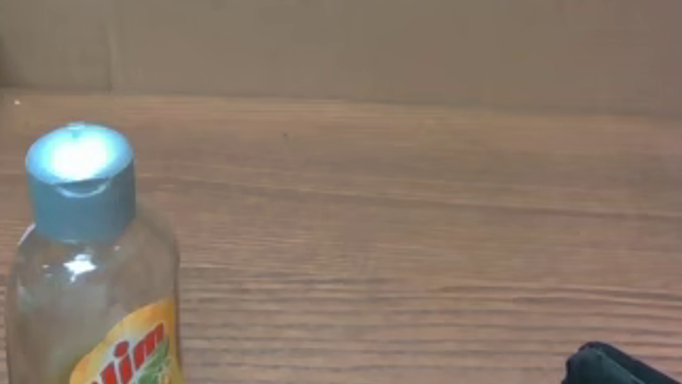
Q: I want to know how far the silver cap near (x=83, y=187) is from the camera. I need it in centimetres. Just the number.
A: 18.3
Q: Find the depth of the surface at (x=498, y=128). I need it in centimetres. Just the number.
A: 60.8
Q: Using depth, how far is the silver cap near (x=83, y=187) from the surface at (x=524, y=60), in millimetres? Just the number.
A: 508
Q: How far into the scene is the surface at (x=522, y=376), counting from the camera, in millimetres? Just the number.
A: 362
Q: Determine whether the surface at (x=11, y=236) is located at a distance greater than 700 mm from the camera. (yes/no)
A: No
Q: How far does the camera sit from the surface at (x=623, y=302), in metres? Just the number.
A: 0.422
